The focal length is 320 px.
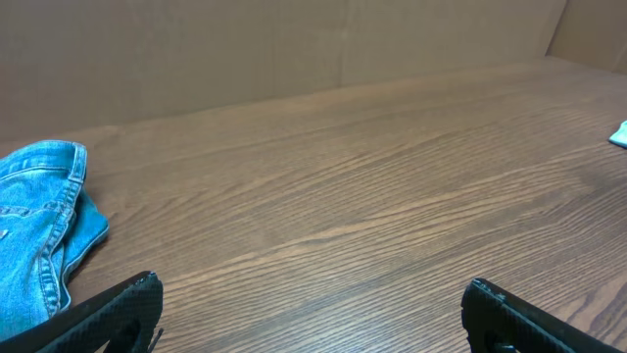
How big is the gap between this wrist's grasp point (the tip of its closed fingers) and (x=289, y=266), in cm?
21.4

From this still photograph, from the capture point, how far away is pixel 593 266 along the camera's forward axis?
30.4 cm

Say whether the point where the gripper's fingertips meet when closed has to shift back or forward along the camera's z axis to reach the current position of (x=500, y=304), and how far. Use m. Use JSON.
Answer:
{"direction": "back", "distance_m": 0.018}

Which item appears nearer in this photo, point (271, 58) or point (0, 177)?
point (0, 177)

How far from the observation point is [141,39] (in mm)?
489

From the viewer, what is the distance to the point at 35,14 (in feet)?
1.40

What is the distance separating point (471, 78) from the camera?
2.420ft

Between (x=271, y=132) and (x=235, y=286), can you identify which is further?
(x=271, y=132)

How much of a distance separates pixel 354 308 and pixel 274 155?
0.26 metres

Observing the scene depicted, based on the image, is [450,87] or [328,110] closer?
[328,110]

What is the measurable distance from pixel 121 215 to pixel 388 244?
29.5 cm

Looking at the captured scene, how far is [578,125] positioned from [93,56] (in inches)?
31.58

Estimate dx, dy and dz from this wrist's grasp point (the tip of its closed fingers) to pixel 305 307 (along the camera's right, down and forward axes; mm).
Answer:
(-7, 75, 172)

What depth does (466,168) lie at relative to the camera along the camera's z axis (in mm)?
438

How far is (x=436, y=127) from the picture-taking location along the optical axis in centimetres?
53.3

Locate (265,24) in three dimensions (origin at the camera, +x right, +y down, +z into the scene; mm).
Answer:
(-87, -268, 552)

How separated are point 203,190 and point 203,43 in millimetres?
280

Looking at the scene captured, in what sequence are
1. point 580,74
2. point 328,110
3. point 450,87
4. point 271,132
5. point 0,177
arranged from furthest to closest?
point 580,74, point 450,87, point 328,110, point 271,132, point 0,177

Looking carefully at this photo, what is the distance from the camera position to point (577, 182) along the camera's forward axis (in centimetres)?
41.3

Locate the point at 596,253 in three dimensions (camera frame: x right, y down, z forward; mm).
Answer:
(283, 76, 317)

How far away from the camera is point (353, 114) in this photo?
573 millimetres

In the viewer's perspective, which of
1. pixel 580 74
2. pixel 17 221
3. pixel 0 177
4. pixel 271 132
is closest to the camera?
pixel 17 221

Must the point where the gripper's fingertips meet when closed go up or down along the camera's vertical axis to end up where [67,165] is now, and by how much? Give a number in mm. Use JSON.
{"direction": "up", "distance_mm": 47}

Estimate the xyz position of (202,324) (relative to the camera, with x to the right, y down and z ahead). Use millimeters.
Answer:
(-91, 118, 254)

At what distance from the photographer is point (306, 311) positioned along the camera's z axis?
26.4cm

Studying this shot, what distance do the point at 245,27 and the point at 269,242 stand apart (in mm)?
396

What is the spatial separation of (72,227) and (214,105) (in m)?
0.34
